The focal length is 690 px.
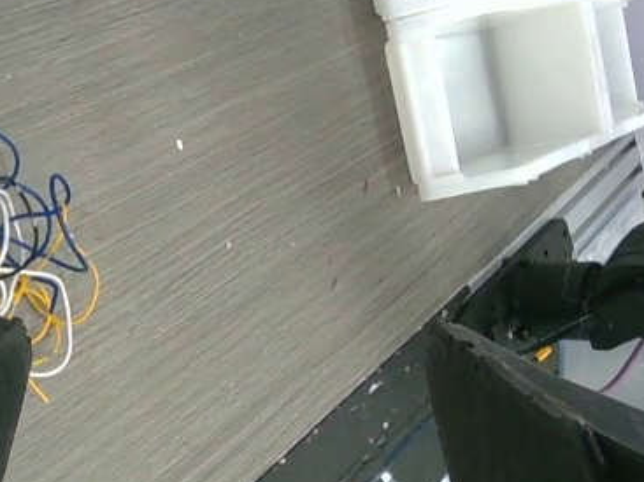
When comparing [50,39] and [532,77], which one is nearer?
[50,39]

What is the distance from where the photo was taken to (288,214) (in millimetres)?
416

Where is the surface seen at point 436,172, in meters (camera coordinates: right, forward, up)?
(0.074, 0.464, 0.045)

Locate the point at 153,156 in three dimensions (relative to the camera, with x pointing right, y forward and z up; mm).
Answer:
(-87, 349, 44)

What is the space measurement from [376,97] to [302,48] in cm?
7.3

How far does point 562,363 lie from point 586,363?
0.05 meters

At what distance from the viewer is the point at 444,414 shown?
5.43 inches

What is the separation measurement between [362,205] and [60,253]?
0.22 meters

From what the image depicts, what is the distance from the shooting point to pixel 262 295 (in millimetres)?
398

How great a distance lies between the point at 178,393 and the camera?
0.35 metres

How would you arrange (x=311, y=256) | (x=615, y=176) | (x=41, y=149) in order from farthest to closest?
(x=615, y=176) > (x=311, y=256) > (x=41, y=149)

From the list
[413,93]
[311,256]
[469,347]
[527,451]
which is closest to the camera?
[527,451]

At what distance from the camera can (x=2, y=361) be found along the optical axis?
0.12 m

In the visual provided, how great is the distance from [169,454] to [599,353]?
50.4 centimetres

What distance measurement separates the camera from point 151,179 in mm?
348

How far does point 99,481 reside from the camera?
31.7cm

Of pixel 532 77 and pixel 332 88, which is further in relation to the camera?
pixel 532 77

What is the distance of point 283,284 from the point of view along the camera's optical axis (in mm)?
411

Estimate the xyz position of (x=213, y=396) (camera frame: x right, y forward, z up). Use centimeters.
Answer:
(-5.9, 36.8, -8.4)

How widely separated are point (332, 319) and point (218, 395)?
0.10 metres

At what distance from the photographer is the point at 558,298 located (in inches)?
21.56

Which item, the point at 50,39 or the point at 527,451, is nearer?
the point at 527,451
